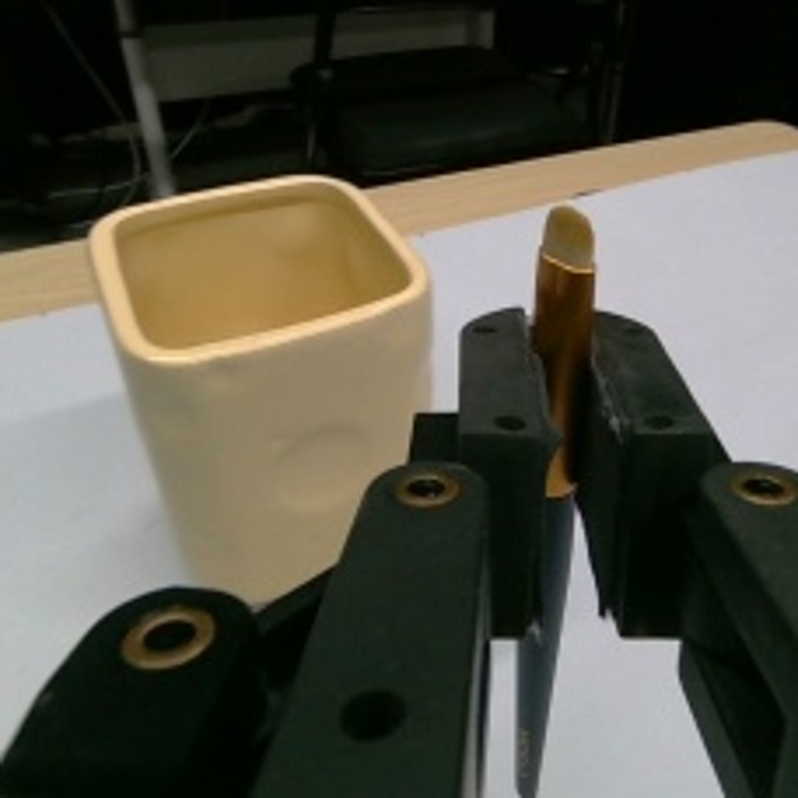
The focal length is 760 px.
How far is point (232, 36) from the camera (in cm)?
151.6
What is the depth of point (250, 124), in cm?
207.9
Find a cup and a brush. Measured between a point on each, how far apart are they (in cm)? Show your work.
Cup: pixel (260, 393), depth ≈ 19.1 cm
Brush: pixel (561, 330), depth ≈ 10.1 cm
Gap in the image plane ≈ 6.9 cm
Depth gap = 19.1 - 10.1 = 9.0 cm
Distance = √(gap in the image plane² + depth gap²) = √(6.9² + 9.0²) = 11.3 cm
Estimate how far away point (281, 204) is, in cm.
24.8
